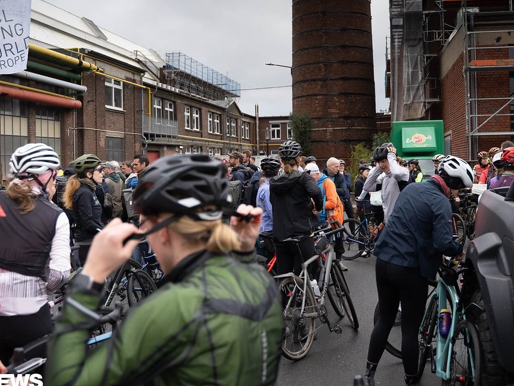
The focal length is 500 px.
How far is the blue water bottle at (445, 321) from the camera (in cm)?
363.1
